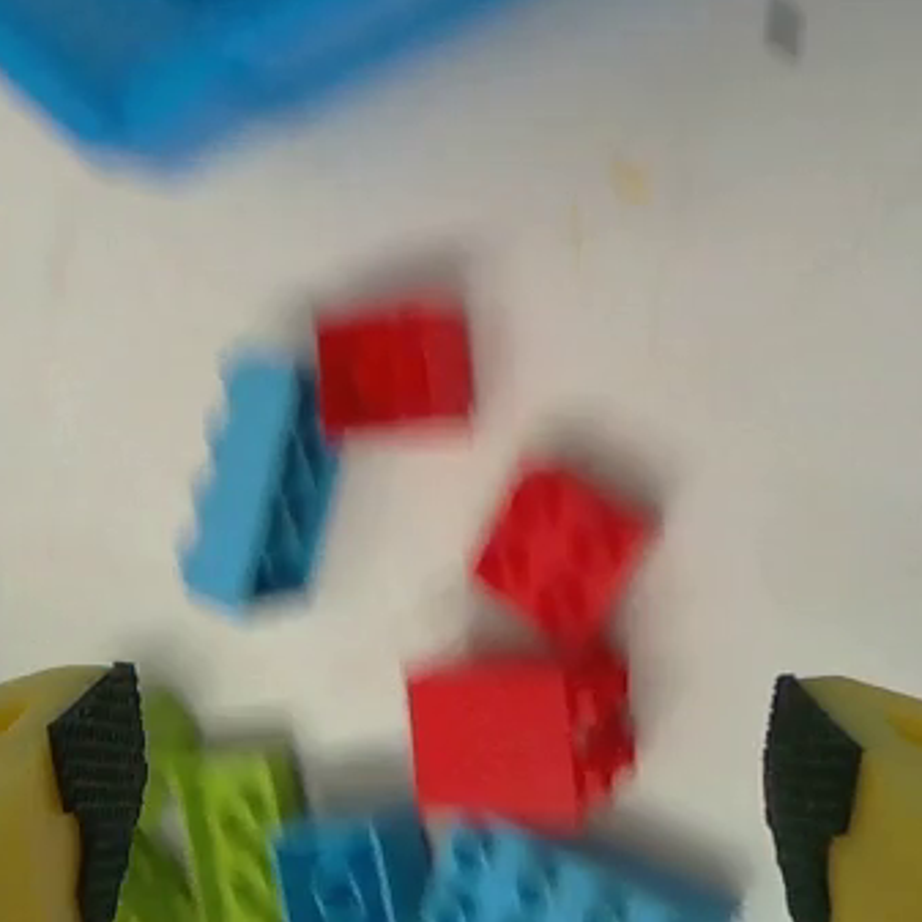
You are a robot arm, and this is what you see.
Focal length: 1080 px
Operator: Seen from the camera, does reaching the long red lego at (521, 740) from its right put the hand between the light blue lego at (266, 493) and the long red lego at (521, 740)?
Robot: No
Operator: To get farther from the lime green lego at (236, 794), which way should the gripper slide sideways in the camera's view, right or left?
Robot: Right
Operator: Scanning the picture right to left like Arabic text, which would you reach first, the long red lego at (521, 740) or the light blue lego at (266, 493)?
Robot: The long red lego
